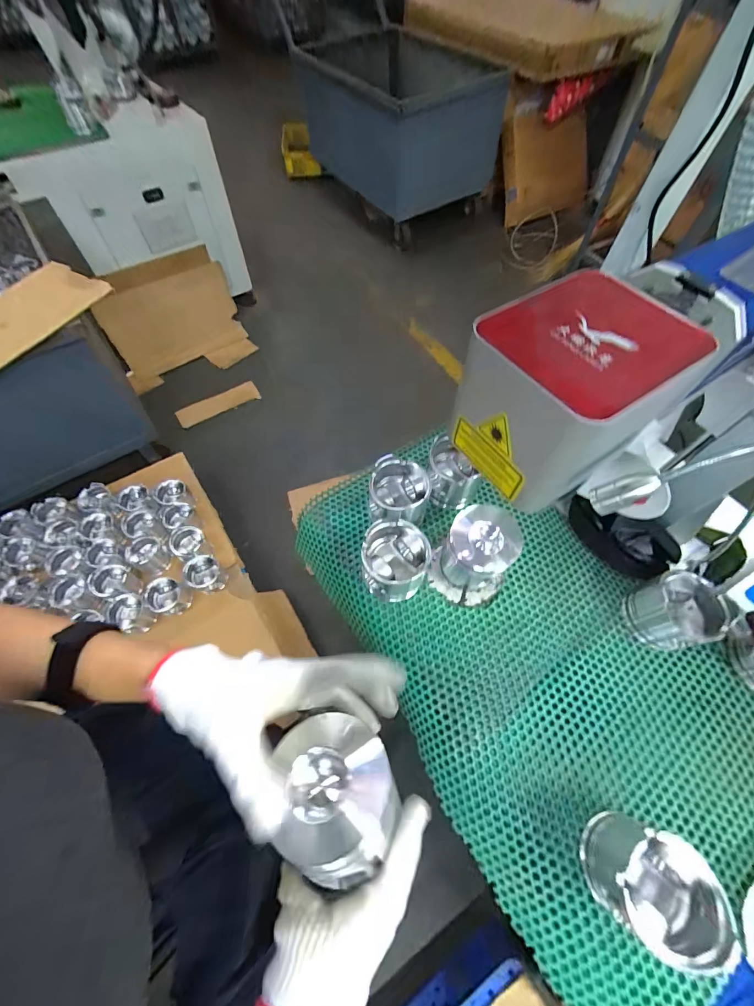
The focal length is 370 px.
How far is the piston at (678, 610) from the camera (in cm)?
51.3
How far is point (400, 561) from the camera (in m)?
0.484
